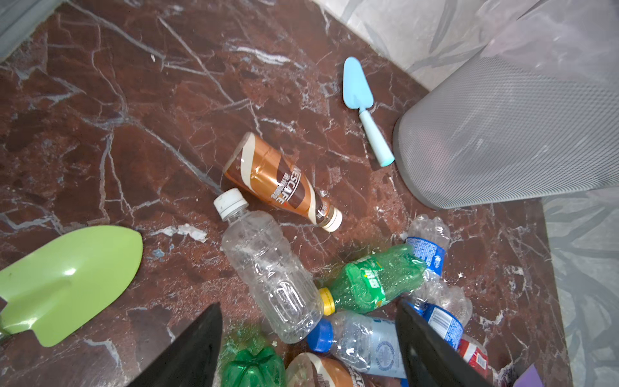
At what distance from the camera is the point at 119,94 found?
0.252 m

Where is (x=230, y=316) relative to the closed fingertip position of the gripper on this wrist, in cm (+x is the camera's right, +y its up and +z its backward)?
(-8.8, -8.1, -15.3)

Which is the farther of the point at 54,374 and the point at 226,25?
the point at 226,25

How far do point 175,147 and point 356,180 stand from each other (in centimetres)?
27.1

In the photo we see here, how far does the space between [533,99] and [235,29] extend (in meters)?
0.409

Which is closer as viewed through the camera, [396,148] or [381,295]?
[381,295]

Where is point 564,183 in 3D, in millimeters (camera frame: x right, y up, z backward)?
(328, 11, -276)

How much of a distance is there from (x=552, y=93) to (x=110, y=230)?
0.476 metres

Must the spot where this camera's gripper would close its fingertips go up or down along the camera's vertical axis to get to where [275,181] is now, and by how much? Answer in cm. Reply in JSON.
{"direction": "up", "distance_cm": 6.3}

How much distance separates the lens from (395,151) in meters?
0.427

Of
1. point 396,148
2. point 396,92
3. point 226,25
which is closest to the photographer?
point 226,25

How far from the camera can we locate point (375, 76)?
1.525 ft

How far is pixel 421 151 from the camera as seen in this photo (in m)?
0.383

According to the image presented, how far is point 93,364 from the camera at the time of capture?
0.633 ft

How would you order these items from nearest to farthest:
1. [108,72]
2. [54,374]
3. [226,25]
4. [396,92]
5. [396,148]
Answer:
[54,374] → [108,72] → [226,25] → [396,148] → [396,92]

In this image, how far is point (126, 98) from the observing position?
0.254 meters

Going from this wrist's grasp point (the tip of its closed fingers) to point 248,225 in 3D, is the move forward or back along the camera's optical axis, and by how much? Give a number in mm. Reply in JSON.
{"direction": "forward", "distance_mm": 133}

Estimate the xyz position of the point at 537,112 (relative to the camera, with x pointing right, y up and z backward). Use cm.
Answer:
(26.3, 8.7, -24.9)

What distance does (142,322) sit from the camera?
8.42 inches

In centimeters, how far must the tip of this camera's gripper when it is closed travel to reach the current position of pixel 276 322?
14.8

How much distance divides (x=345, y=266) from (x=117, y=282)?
25.4cm

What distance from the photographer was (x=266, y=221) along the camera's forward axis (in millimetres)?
236

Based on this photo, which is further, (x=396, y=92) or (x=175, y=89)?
(x=396, y=92)

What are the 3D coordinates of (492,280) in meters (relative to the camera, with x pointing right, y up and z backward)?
(0.400, -0.179, -0.471)

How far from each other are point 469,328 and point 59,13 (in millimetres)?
743

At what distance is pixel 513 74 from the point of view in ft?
0.828

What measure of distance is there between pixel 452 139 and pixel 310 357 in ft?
1.132
